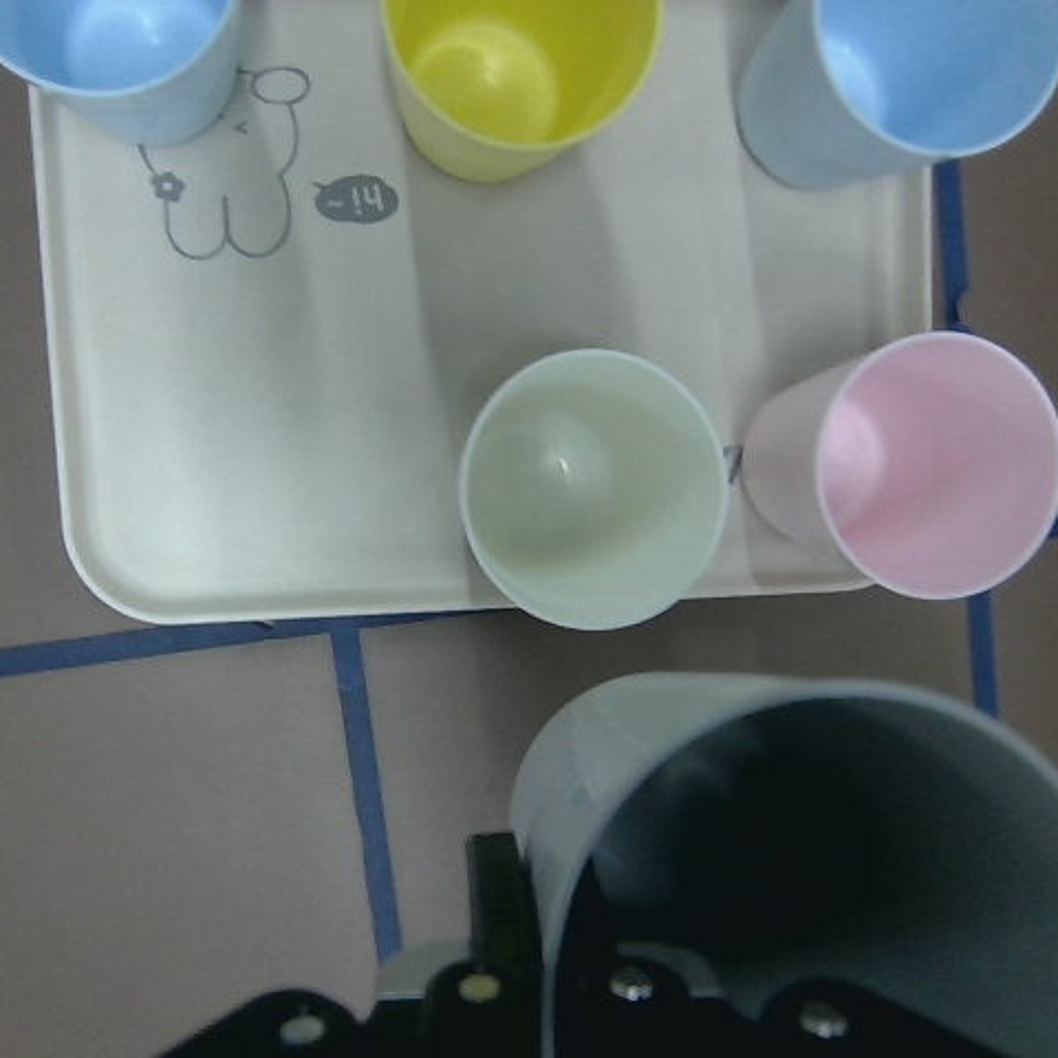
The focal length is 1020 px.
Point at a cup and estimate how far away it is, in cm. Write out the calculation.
Position in the image: (821, 120)
Opposite edges: (739, 94), (1052, 94)
Apparent size = 1052 - 739 = 313 px
Actual size: about 9.3 cm
Depth = focal length * actual size / apparent size = 1020 * 9.3 / 313 = 30.3 cm
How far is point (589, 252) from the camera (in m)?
0.356
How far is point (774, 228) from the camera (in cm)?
36.1
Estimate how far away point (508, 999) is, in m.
0.111
